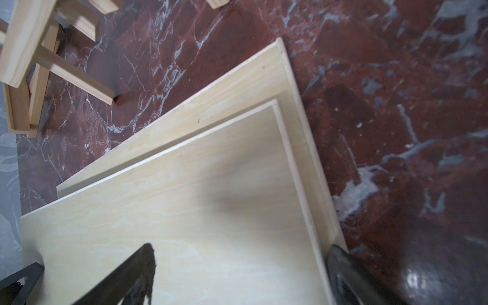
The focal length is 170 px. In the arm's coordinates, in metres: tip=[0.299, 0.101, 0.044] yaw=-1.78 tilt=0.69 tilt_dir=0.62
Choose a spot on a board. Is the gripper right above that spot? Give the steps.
Board: at (212, 200)
Where the gripper would land: (258, 233)
Error right in the image ~ -0.038 m
Error up in the image ~ 0.015 m
Image right, in the arm's axes = (cos(yaw), sin(yaw)) = (cos(-1.78), sin(-1.78)) = (-0.208, -0.978)
Image up, in the arm's axes = (-sin(yaw), cos(yaw)) = (0.978, -0.208)
Move = error right * image right + error up * image up = -0.038 * (-0.208, -0.978) + 0.015 * (0.978, -0.208) = (0.023, 0.034) m
Target = tip + move = (0.299, 0.101) + (0.023, 0.034) = (0.322, 0.135) m
Distance to move = sqrt(0.023**2 + 0.034**2) = 0.041 m
Lined up (within 0.02 m)? 0.041 >= 0.02, so no
